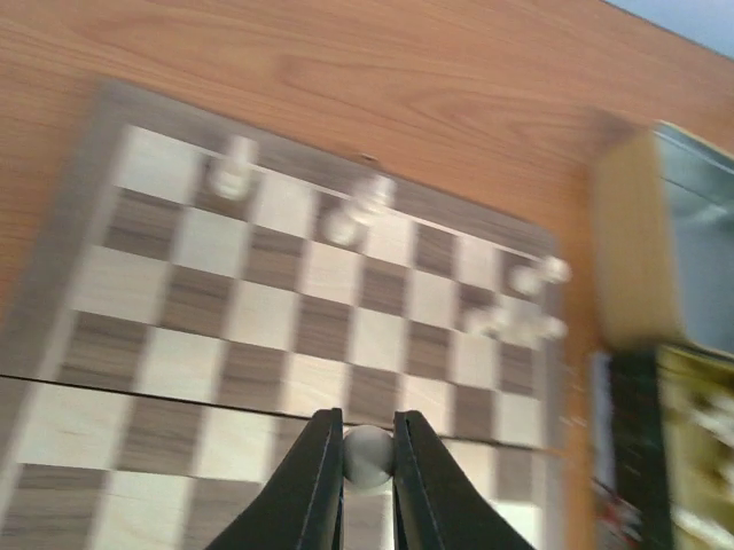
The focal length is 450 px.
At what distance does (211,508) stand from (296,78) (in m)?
0.248

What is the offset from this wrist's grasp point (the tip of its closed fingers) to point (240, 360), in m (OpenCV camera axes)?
(-0.057, 0.003, 0.109)

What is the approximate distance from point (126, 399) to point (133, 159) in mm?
109

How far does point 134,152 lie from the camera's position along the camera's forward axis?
21.0 cm

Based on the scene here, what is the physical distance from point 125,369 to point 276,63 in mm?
207

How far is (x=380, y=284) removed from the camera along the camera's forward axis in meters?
0.244

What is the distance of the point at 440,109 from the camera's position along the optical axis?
0.335 metres

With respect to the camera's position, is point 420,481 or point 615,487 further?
point 615,487

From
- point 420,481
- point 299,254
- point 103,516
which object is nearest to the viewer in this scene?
point 420,481

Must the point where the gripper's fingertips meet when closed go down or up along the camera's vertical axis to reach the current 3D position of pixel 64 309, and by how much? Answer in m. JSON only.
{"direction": "up", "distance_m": 0.021}

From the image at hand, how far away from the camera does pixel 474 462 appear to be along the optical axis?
238 millimetres

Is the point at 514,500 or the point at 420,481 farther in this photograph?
the point at 514,500

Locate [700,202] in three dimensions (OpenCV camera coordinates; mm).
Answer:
(332, -73, 438)

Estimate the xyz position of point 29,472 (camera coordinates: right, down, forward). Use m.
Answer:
(-0.123, 0.072, 0.163)

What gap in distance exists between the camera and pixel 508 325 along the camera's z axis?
0.892 ft

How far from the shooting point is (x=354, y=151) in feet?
0.959

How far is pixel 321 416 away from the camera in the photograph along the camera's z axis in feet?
0.281

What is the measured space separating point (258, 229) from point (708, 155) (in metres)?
0.394

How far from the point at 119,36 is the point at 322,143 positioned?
0.417ft

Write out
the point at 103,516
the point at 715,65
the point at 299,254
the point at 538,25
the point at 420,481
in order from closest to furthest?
the point at 420,481 → the point at 103,516 → the point at 299,254 → the point at 538,25 → the point at 715,65

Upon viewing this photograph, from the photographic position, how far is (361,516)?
207 mm

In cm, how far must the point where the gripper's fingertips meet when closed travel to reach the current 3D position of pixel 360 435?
0.7

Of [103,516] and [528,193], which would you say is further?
[528,193]

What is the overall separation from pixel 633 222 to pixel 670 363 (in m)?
0.113

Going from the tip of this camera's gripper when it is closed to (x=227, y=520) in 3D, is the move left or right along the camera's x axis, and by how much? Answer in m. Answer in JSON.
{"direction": "left", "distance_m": 0.058}

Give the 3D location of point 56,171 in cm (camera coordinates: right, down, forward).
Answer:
(-15.0, -5.1, 21.7)

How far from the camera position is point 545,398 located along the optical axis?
268 mm
